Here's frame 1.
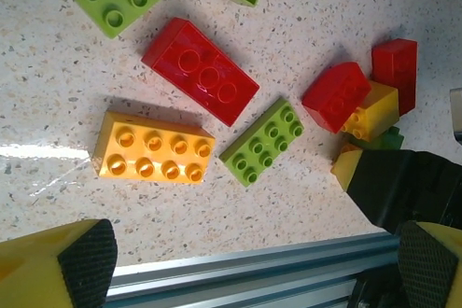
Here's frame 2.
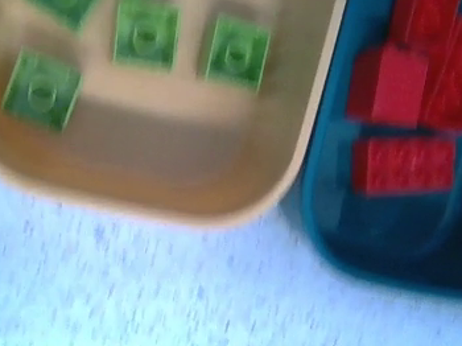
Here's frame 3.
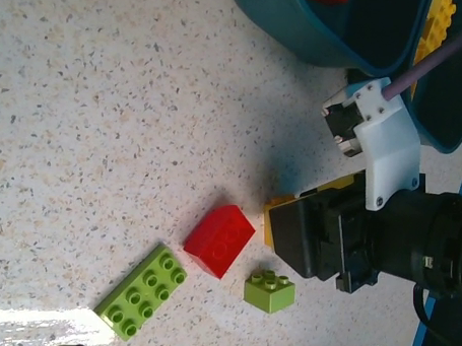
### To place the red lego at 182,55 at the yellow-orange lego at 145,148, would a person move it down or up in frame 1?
down

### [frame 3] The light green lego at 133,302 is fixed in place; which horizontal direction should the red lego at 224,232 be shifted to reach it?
left

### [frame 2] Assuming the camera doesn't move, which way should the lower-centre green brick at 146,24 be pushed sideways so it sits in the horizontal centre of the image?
right

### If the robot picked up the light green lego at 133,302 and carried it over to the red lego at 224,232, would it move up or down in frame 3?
up

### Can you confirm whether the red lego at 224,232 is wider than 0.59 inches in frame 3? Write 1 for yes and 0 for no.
1

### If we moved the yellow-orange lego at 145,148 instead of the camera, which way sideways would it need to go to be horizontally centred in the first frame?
right

